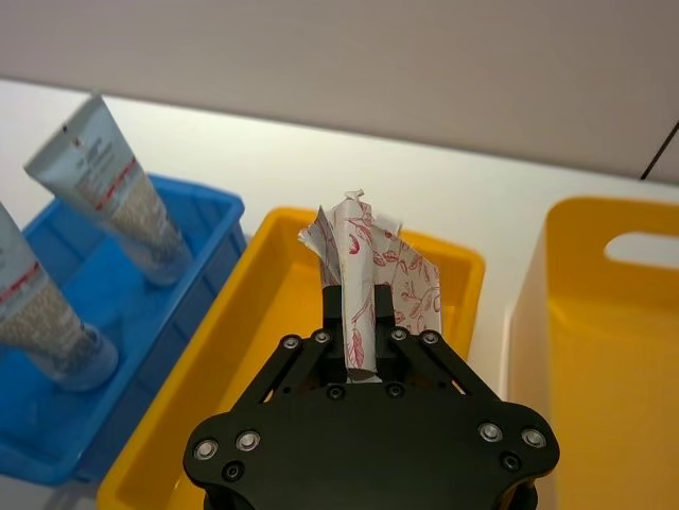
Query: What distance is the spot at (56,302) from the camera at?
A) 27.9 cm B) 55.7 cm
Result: A)
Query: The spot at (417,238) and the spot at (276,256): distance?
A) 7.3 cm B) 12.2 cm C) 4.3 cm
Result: B)
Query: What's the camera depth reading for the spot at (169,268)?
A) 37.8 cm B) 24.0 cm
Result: A)
